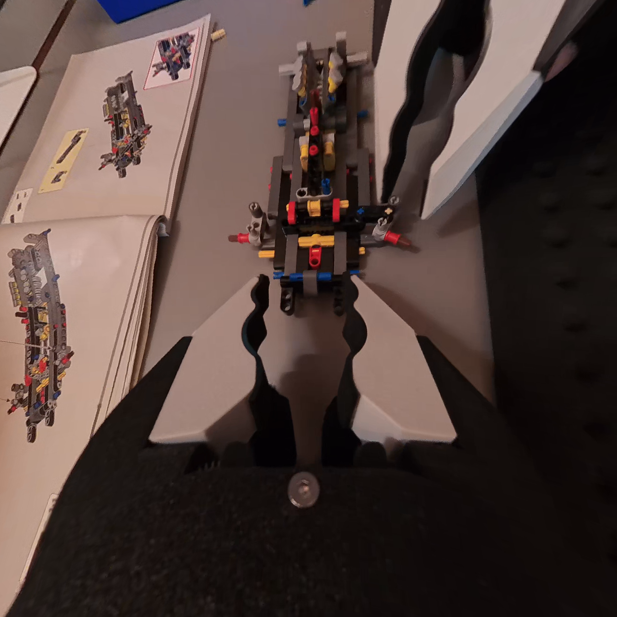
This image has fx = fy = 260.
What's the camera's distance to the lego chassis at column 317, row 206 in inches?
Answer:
6 inches
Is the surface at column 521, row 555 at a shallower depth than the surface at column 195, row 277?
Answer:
yes
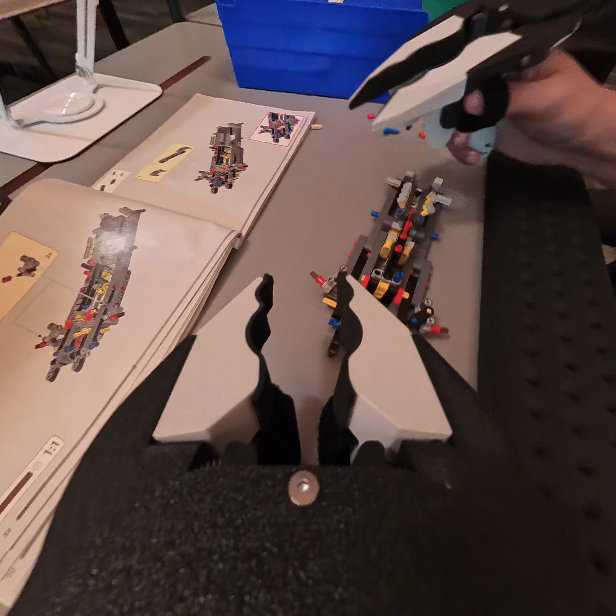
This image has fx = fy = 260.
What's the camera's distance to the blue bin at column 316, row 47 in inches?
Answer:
14 inches
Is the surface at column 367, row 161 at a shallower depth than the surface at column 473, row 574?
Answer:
no
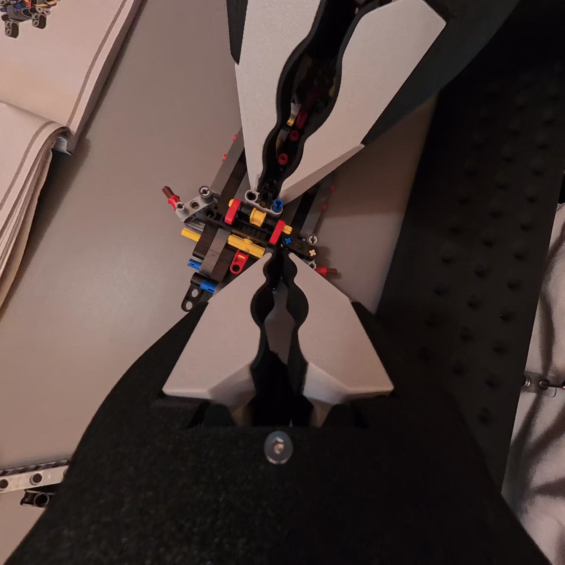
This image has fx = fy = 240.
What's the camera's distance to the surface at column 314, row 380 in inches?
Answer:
3 inches
